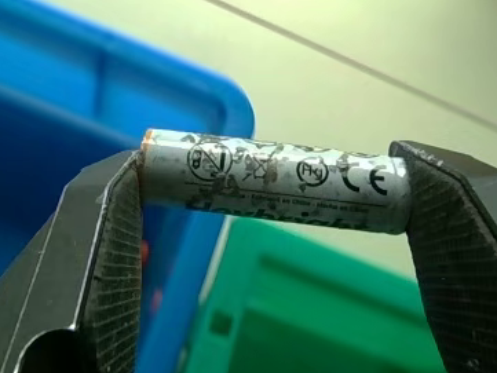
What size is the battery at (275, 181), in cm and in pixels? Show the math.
Real size: about 4.6 cm
Opposite edges: (141, 165), (408, 197)
Size in pixels = sqrt((408 - 141)^2 + (197 - 165)^2) = 269 px
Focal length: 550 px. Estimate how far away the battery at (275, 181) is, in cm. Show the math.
Distance from the camera = focal length * real size / size in pixels = 550 * 4.6 / 269 = 9.4 cm
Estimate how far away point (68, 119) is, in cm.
22.6
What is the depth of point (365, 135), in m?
0.284
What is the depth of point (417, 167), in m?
0.091
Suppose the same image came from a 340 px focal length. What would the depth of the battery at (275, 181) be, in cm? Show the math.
Distance from the camera = focal length * real size / size in pixels = 340 * 4.6 / 269 = 5.8 cm
